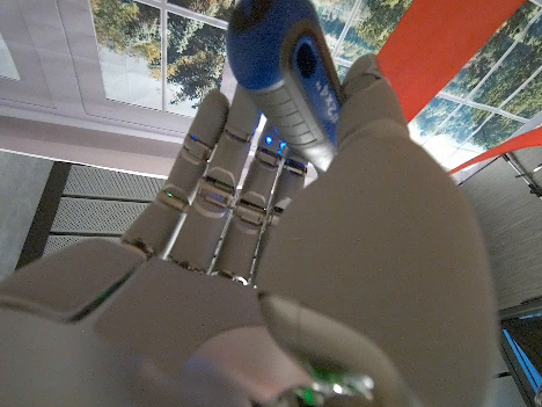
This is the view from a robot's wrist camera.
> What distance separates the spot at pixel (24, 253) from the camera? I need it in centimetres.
~110.6 cm
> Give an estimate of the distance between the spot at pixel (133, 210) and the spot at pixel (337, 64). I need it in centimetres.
~122.6 cm
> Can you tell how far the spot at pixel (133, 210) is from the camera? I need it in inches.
~53.7 in
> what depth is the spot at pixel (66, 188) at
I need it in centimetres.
~130.0 cm
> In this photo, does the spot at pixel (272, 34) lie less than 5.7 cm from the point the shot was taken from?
No
